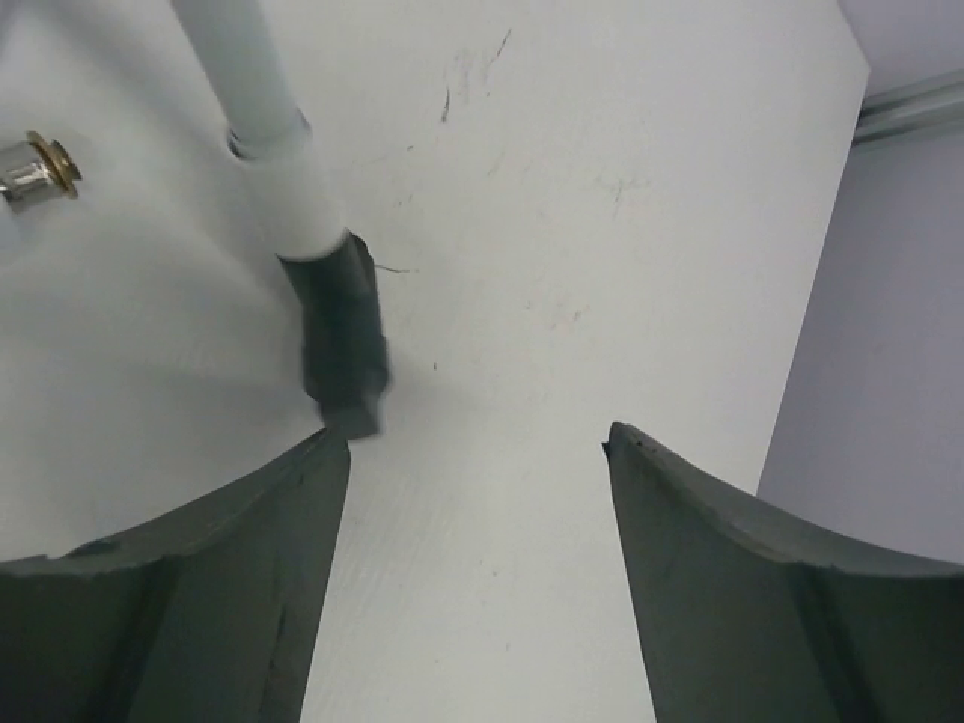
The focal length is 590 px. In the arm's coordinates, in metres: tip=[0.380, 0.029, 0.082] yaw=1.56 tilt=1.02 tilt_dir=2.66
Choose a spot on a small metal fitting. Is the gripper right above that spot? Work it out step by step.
Small metal fitting: pixel (38, 169)
Spot straight below the gripper: (370, 418)
Gap right in the picture: about -0.091 m
Gap up in the picture: about 0.070 m
Picture right, in the arm's axes = (cos(yaw), sin(yaw)) = (cos(1.56), sin(1.56)) = (0.011, 1.000)
Picture up, in the arm's axes = (-sin(yaw), cos(yaw)) = (-1.000, 0.011)
Move = gap right * picture right + gap up * picture up = -0.091 * (0.011, 1.000) + 0.070 * (-1.000, 0.011) = (-0.071, -0.090) m
Target = tip + move = (0.380, 0.029) + (-0.071, -0.090) = (0.309, -0.061) m
Distance to move = sqrt((-0.071)^2 + (-0.090)^2) = 0.115 m
Lined up (within 0.02 m)? 0.115 >= 0.02, so no
